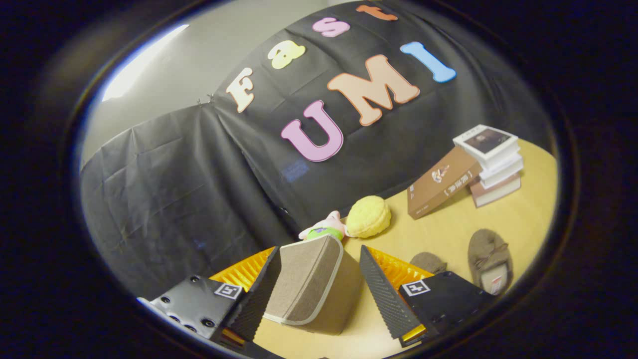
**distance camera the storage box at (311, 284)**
9.4 in

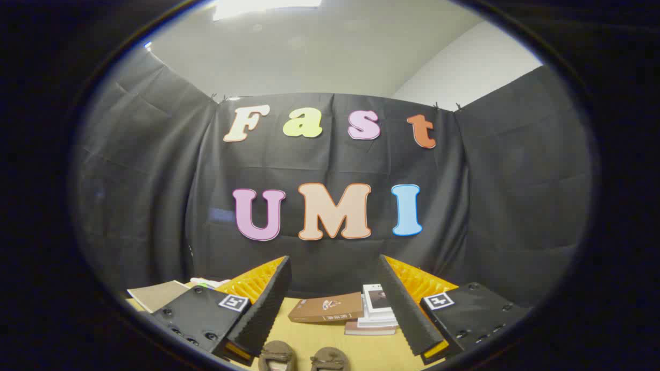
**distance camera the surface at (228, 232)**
32.0 in

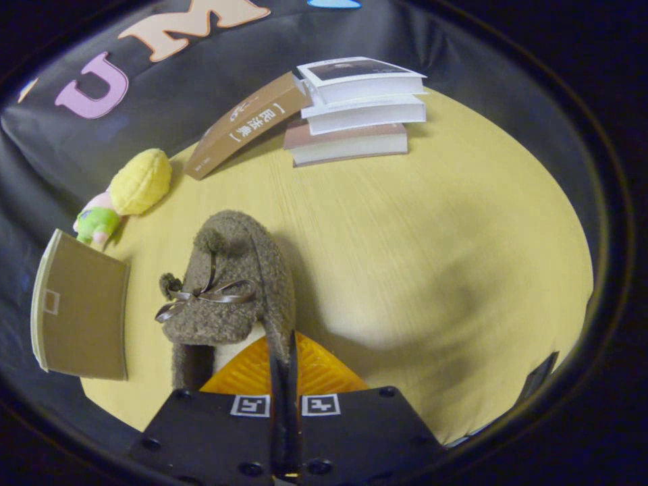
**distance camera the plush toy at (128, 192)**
11.6 in

